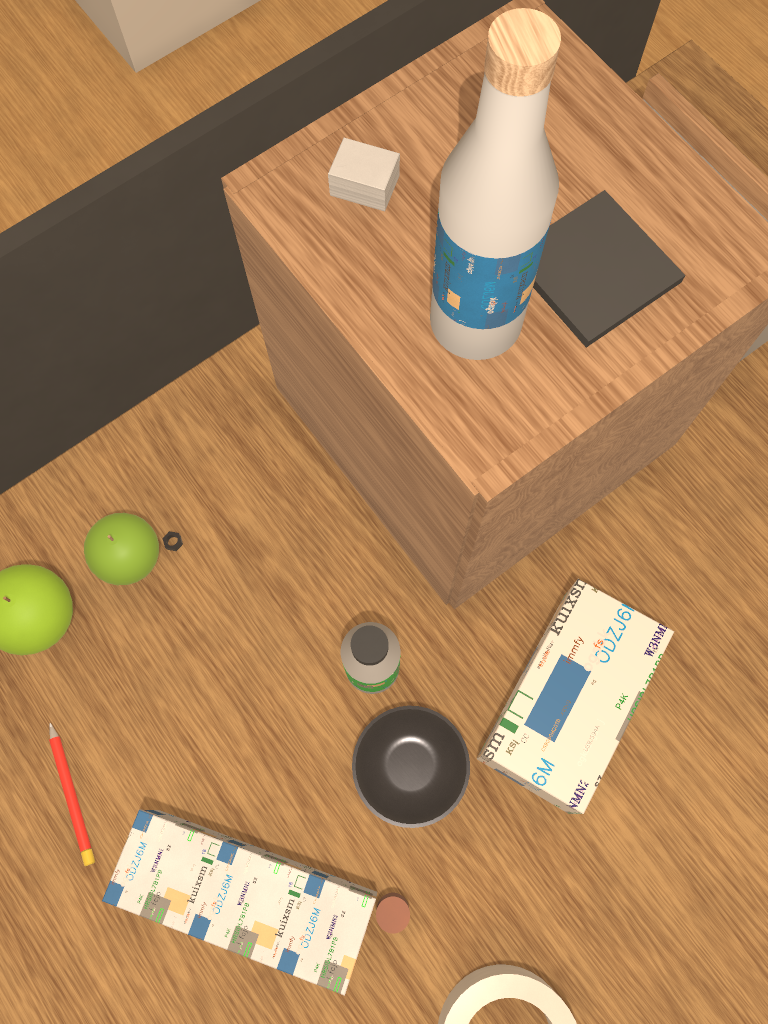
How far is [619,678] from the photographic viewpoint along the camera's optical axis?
78.2 cm

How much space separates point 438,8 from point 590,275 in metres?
0.40

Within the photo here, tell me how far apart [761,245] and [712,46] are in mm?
1528

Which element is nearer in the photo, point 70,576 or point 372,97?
point 372,97

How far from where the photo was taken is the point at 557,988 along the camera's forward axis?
0.77 m

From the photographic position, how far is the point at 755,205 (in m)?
0.85

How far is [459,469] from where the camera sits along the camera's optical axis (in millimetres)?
575

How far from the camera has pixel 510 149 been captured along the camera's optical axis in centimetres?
42.9

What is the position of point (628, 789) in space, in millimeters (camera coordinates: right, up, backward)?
(213, -242, -818)

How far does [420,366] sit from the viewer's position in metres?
0.60

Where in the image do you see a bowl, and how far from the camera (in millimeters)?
[411, 766], 822 millimeters

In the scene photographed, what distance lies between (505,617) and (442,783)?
0.524ft

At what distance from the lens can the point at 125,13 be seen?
1744 millimetres

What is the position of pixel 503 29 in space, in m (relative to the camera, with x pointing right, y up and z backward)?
(0.049, 0.200, -0.388)

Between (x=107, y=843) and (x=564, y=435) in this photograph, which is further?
(x=107, y=843)

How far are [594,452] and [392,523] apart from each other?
0.24 meters

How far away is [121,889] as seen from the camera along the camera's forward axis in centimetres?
73.2

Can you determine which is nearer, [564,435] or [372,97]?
[564,435]

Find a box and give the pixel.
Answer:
[576,697]
